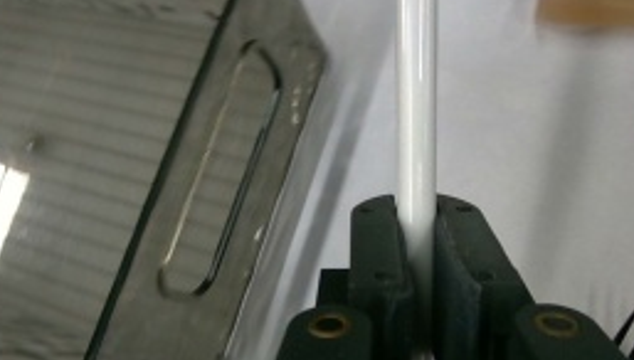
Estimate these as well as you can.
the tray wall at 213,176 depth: 17.2 centimetres
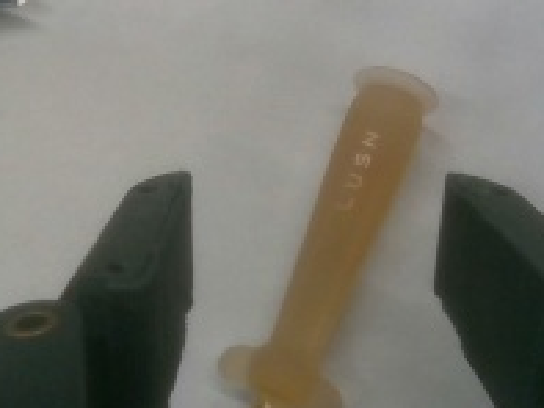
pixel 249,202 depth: 15.2 centimetres
